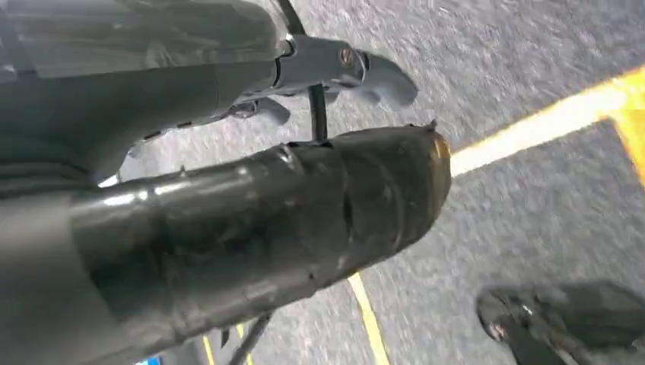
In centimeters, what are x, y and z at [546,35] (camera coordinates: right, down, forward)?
(33.7, -23.0, 49.7)

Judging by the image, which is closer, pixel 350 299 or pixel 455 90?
pixel 455 90

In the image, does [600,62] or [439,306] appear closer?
[600,62]

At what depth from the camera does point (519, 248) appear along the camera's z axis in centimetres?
57.8

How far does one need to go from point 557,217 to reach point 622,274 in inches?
4.54

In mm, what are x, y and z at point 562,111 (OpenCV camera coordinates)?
(364, -113, 501)

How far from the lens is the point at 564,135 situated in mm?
505

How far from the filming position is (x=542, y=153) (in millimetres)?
529

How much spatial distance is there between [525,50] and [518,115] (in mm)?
102

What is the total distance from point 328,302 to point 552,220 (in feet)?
2.00

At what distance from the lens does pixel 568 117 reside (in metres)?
0.50

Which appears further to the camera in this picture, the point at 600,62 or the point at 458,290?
the point at 458,290

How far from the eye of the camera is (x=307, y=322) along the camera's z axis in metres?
1.02

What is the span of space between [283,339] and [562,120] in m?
1.04

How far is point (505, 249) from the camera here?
1.953 ft

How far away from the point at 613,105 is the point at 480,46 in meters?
0.22

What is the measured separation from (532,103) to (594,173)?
0.466ft

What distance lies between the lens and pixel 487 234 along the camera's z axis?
2.004 feet

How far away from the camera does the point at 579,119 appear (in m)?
0.49

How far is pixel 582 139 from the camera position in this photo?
49.1cm

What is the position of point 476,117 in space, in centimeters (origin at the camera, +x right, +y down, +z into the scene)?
(26.8, -12.1, 58.6)
